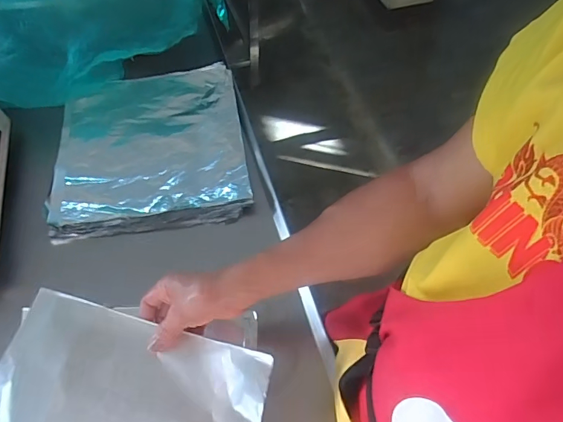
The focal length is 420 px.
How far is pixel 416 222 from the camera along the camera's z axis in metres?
0.421

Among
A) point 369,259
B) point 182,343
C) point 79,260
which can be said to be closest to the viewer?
point 369,259

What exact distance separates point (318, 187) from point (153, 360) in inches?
51.25

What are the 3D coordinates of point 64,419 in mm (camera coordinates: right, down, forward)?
(-226, 217, 428)

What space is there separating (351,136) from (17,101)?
4.547ft

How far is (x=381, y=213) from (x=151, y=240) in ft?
1.232

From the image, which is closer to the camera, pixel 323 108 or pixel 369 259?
pixel 369 259

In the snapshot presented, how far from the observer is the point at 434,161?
40.7cm

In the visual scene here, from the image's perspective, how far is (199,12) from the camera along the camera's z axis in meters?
0.835

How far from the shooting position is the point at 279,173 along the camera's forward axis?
5.660 feet

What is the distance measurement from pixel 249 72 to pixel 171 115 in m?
1.313

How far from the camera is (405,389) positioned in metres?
0.322

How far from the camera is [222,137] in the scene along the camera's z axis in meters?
0.742

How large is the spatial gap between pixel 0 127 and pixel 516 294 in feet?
2.577

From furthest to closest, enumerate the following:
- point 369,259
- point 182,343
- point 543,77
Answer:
point 182,343, point 369,259, point 543,77

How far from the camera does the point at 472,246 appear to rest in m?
0.276

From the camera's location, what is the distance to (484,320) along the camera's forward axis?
0.255m

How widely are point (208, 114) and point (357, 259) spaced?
457 mm

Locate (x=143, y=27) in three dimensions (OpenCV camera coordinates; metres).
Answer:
(-0.258, -0.343, 0.758)

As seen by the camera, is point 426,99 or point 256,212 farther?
point 426,99

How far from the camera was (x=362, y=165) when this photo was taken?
5.816ft

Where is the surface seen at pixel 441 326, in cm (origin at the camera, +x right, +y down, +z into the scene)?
(10.7, 7.7, 28.9)

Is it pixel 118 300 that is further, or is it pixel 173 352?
pixel 118 300
